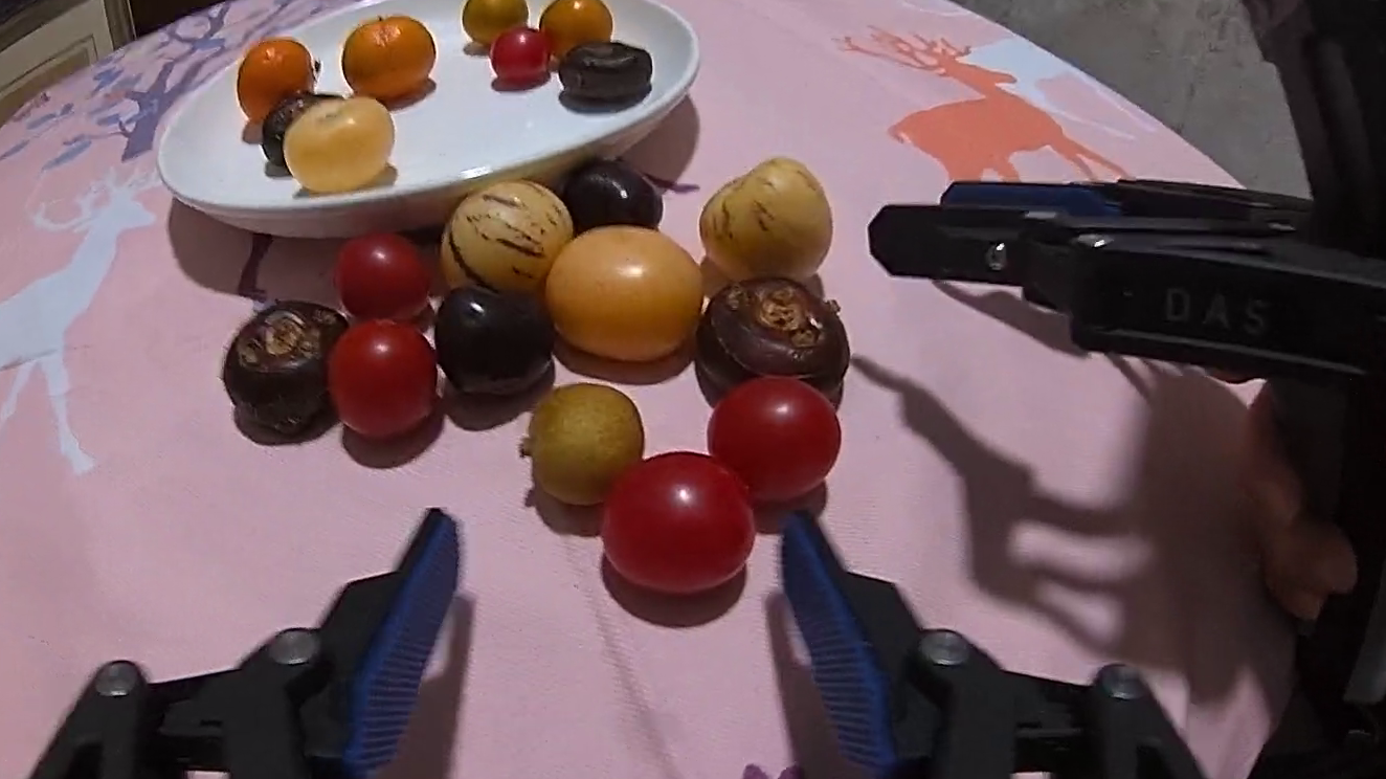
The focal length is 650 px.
Question: Does dragging the white oval plate at pixel (472, 133) rightward take it away from the middle of the image?
Answer: No.

Question: Suppose a robot must pull the white oval plate at pixel (472, 133), not push it, so it lines up with the image centre. Which side of the white oval plate at pixel (472, 133) should the gripper hold, left or right?
Answer: Right.

